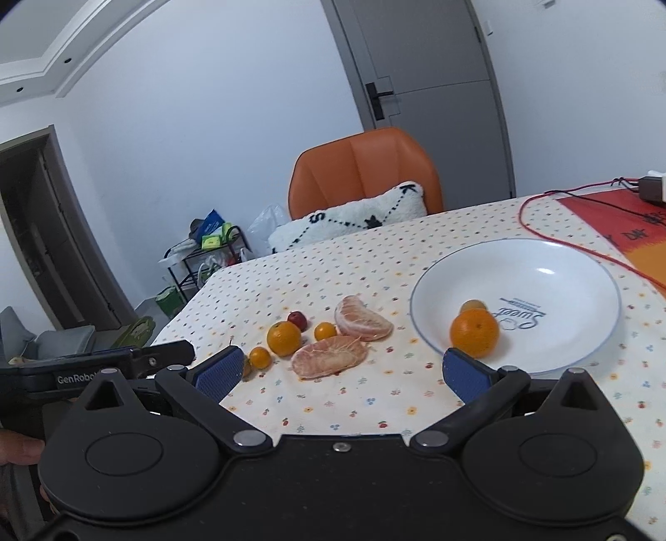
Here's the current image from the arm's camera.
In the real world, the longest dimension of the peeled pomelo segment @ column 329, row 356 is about 0.075 m.
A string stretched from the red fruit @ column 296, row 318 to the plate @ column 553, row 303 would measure 0.294 m.
